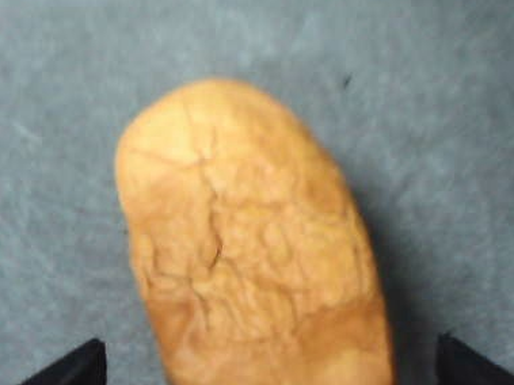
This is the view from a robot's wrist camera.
Operator: Vertical misalignment, gripper frame, to the orange-brown potato: how much and which way? Give it in centimetres.
Robot: 1.7 cm up
Operator: How far should the hand move laterally to line up with the orange-brown potato? Give it in centimetres.
Robot: 0.4 cm to the left
